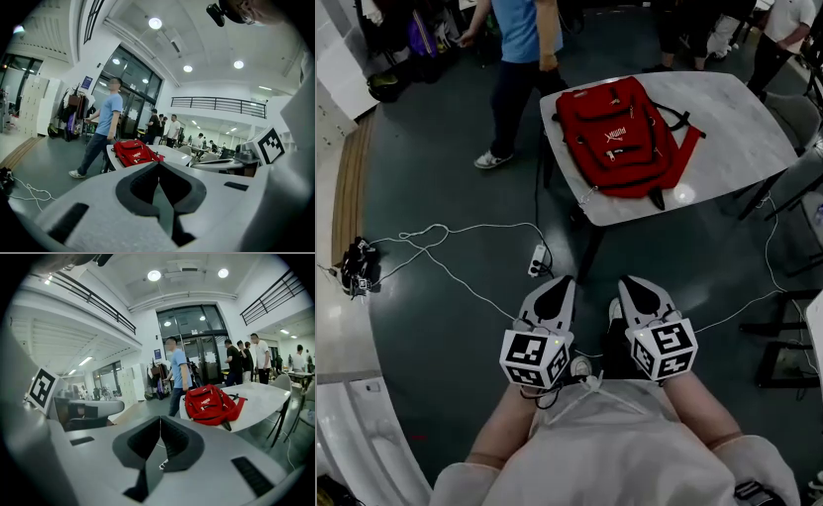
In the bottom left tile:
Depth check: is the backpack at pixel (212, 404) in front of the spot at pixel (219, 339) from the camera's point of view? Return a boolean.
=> true
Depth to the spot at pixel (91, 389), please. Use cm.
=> about 375.8 centimeters
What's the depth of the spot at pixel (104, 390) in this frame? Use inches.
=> about 122.0 inches
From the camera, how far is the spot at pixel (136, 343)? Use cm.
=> about 298.5 centimeters
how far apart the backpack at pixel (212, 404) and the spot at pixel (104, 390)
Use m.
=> about 4.071 meters
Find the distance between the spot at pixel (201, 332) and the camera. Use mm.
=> about 2943 millimeters
